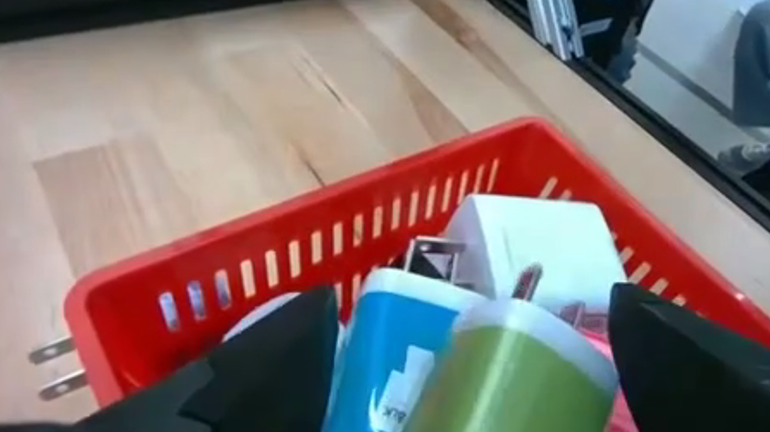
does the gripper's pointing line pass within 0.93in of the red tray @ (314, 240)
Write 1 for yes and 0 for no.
0
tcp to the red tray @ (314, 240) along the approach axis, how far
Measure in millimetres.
about 50mm
